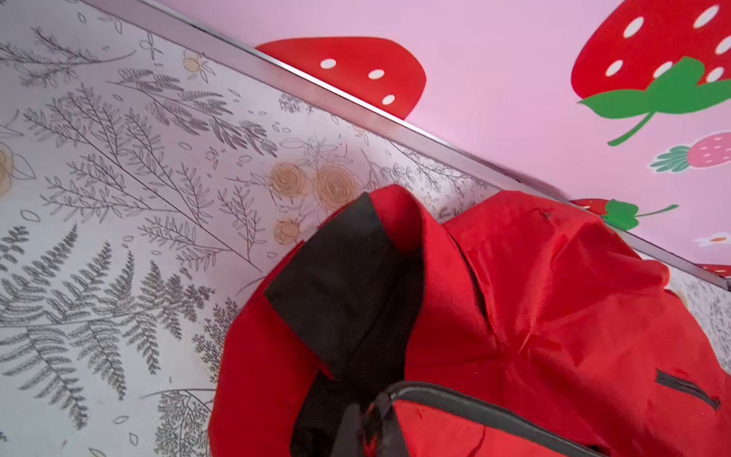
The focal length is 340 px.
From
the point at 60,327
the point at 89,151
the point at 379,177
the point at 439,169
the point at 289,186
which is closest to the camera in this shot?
the point at 60,327

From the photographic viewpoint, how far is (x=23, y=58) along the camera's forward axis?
21.1 centimetres

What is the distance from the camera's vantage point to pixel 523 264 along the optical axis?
0.311 metres

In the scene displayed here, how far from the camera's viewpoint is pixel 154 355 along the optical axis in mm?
205

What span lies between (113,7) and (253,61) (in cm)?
9.4

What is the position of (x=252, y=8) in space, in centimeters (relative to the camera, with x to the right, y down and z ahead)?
(-8.5, -15.6, 25.4)

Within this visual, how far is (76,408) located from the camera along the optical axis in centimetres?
18.5

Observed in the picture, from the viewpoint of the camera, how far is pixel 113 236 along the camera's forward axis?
20.9 cm

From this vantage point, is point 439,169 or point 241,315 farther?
point 439,169

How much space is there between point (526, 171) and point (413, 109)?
175 millimetres

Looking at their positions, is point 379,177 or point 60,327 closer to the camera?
point 60,327

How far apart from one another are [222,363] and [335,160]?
0.170 metres

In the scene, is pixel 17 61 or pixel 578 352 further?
pixel 578 352

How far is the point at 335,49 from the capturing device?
11.11 inches

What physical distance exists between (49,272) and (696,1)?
0.436 m

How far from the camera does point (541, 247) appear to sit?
31.8 centimetres

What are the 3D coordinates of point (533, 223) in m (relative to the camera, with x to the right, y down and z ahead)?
(0.171, -0.005, 0.335)

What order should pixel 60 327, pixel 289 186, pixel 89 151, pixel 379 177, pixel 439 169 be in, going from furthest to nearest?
1. pixel 439 169
2. pixel 379 177
3. pixel 289 186
4. pixel 89 151
5. pixel 60 327

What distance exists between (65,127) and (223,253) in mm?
116

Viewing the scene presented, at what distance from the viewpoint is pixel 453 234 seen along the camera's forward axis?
316mm

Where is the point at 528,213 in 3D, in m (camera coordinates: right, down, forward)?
(0.169, -0.014, 0.342)

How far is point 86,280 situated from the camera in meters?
0.198

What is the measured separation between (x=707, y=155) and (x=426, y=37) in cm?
35.4
